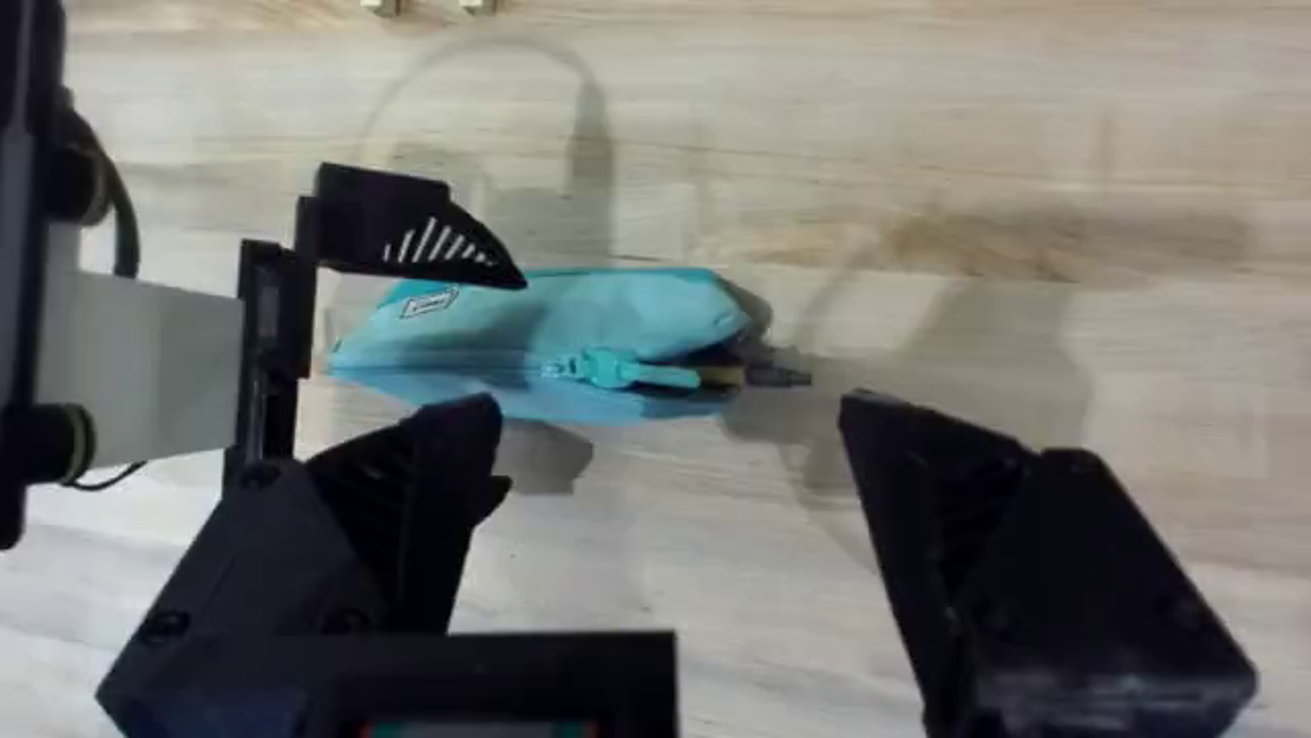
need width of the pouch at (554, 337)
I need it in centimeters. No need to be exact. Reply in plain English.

Width-wise, the pouch at (554, 337) comes in at 8 cm.

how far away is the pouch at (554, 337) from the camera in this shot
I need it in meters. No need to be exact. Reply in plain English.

The camera sees the pouch at (554, 337) at a depth of 0.38 m.

